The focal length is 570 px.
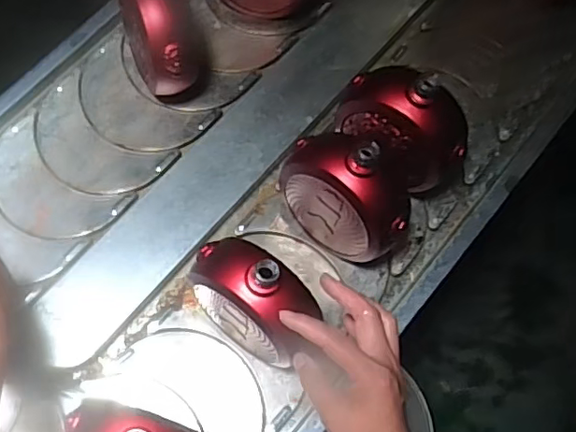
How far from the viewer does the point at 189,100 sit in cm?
72.2

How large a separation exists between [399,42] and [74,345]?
0.568 metres

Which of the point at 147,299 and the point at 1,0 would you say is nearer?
the point at 147,299

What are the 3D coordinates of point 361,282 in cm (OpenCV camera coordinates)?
(7.9, 7.8, 65.2)

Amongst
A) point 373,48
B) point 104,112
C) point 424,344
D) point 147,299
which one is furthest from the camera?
point 424,344

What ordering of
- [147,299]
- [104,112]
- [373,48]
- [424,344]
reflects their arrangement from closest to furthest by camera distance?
[147,299], [104,112], [373,48], [424,344]

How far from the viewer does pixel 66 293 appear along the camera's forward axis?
594 mm

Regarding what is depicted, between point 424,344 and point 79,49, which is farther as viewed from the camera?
point 424,344

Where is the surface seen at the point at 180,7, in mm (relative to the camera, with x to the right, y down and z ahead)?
(-127, -232, 666)

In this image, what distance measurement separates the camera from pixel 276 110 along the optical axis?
2.356 ft

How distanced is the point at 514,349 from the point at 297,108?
0.936 meters

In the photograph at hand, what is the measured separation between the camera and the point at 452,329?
1.345 meters

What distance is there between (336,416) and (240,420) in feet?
0.593

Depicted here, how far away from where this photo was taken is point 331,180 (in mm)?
564

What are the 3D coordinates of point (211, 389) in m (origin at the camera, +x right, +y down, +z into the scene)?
(-0.083, 0.187, 0.586)

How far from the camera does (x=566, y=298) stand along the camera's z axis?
4.304ft

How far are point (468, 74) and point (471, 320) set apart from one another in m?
0.731

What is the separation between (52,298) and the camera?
58.8cm

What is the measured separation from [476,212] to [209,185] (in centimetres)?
31.2

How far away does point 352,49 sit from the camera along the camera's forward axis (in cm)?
77.3

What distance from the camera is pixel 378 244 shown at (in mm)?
581

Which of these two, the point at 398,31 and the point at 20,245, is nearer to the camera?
the point at 20,245

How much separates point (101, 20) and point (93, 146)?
0.175 meters
